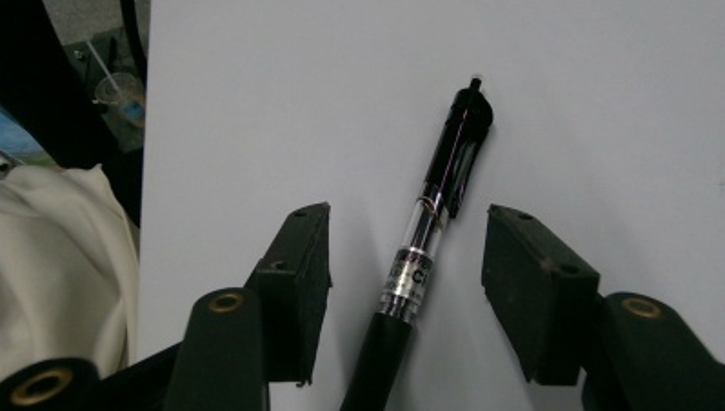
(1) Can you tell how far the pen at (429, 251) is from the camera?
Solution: Roughly 0.123 meters.
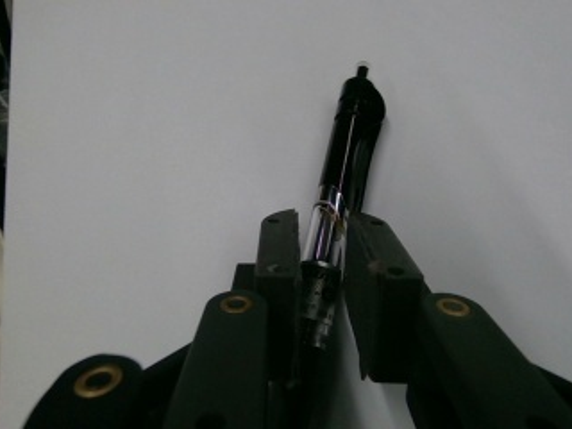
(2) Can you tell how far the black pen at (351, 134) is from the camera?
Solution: Roughly 0.103 meters.
